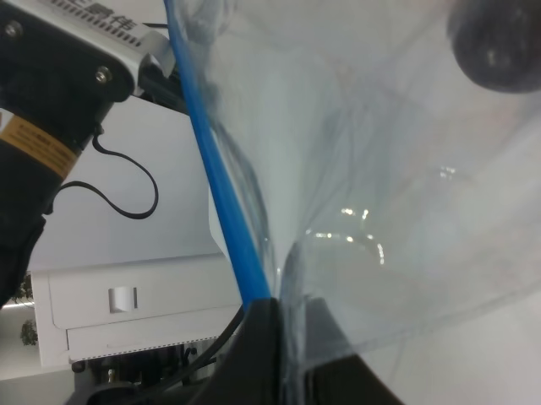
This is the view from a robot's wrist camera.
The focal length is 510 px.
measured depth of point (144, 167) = 33.8 inches
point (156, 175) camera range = 34.3 inches
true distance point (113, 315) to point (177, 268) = 10.6 inches
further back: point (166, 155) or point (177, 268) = point (177, 268)
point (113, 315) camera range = 62.5 inches
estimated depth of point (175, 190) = 35.6 inches
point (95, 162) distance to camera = 32.5 inches
